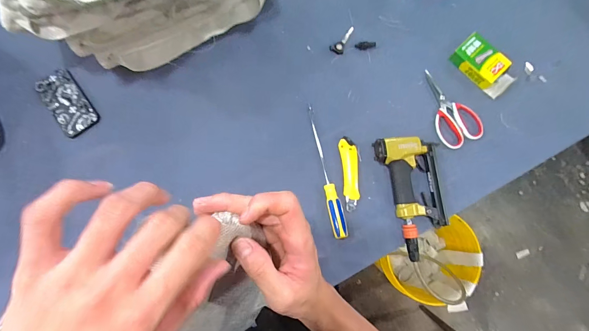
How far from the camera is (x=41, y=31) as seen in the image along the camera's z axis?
53.4cm

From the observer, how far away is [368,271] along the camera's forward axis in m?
1.394

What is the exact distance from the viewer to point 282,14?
2.347 feet

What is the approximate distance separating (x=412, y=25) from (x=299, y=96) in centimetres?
34.4

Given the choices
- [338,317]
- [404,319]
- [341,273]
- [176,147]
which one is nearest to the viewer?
[338,317]

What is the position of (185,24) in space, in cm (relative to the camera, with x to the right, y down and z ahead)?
(-23.7, -30.6, 64.5)

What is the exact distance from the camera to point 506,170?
0.689 metres

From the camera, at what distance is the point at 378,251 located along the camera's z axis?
624mm

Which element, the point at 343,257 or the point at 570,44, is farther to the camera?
the point at 570,44

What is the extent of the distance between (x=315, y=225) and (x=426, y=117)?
0.349m

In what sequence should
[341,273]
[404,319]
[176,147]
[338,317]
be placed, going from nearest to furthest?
[338,317] < [341,273] < [176,147] < [404,319]

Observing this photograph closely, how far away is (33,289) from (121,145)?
541mm

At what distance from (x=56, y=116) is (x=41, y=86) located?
0.283 feet

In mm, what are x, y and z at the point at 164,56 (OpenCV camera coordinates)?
(-294, -246, 669)

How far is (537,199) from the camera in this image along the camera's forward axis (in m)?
1.431

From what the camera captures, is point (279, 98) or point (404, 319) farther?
point (404, 319)

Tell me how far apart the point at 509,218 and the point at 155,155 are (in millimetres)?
1570

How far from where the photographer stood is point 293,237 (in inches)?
10.07

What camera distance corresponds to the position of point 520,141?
27.82 inches

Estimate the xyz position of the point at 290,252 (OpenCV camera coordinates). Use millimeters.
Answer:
(-3, 76, 261)

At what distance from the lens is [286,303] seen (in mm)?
249

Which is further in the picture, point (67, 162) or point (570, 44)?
point (570, 44)

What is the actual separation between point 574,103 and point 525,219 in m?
0.907
